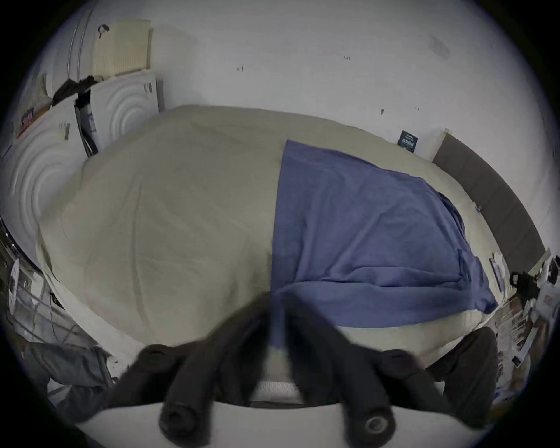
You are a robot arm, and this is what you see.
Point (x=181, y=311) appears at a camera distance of 145 millimetres.
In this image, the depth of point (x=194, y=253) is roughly 192 millimetres.
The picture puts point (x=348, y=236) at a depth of 230 millimetres.
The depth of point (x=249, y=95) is 848 millimetres.
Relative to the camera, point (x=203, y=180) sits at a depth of 283 millimetres.
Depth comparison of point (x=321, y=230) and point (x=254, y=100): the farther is point (x=254, y=100).
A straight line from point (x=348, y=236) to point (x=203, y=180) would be 269 millimetres long.
